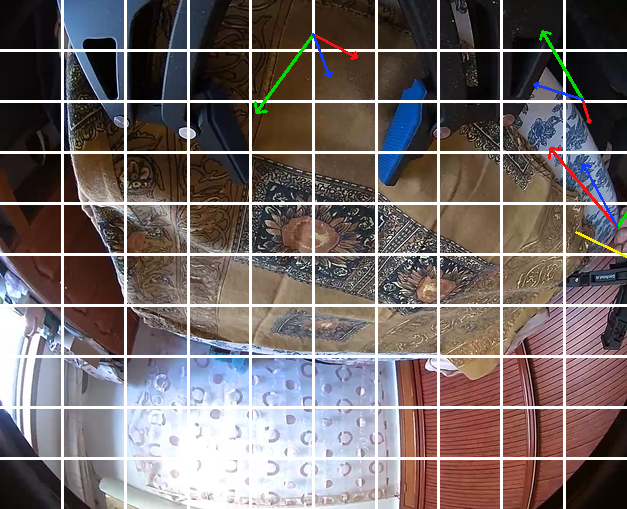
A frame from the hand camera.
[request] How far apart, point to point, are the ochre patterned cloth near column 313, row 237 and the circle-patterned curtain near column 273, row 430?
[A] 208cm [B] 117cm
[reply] A
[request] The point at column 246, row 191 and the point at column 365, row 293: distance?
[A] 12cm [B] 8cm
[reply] A
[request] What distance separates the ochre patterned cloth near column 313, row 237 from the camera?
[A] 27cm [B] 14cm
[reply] B
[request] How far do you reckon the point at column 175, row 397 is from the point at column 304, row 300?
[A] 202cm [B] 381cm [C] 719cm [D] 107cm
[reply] A
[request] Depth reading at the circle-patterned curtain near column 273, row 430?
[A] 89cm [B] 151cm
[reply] B
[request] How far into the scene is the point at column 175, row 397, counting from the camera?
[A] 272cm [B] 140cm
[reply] B
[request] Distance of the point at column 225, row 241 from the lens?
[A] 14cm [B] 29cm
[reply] A
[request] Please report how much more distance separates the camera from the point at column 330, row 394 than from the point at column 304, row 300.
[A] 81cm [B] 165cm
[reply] B
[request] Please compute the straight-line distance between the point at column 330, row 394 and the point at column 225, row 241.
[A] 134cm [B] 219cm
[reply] B
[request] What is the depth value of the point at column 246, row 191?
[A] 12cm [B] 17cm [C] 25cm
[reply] A
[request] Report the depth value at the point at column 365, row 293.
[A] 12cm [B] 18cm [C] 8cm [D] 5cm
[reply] B
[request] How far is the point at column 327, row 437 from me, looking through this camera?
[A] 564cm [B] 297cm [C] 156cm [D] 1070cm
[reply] C
